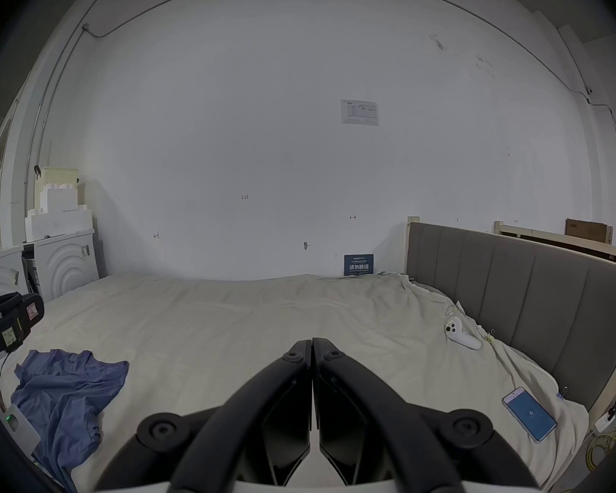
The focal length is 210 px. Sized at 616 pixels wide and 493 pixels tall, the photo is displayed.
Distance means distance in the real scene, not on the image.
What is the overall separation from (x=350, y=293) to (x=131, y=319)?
907 mm

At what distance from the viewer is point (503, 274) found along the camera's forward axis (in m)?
0.429

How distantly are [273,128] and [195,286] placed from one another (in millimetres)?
971

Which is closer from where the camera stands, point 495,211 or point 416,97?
point 416,97

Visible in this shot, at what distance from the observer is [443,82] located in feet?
3.372

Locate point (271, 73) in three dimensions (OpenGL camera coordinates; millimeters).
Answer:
(-235, 1060, -1025)

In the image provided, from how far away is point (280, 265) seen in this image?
1218mm

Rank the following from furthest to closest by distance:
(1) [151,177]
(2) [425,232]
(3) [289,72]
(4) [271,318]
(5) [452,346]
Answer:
(1) [151,177] > (3) [289,72] > (2) [425,232] > (4) [271,318] > (5) [452,346]

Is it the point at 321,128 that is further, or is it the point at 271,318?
the point at 321,128

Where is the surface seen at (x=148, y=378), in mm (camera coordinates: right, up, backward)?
(-392, -319, -362)

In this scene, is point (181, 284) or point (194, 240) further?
point (194, 240)

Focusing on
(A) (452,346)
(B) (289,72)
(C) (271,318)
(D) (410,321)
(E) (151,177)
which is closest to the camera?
(A) (452,346)

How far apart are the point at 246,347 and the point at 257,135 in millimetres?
1074

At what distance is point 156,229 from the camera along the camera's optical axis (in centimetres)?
116.8

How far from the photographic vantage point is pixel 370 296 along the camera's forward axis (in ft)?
2.756

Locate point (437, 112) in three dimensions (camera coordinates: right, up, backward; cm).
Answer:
(85.2, 89.6, -107.6)

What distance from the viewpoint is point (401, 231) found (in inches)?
47.38

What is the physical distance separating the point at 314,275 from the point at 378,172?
70.0 cm

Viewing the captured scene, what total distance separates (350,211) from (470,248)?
27.57 inches

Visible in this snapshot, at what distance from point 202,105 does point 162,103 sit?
0.341m

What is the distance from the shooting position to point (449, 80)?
3.353ft

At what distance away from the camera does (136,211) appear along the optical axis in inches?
45.07

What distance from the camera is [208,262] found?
3.951 feet
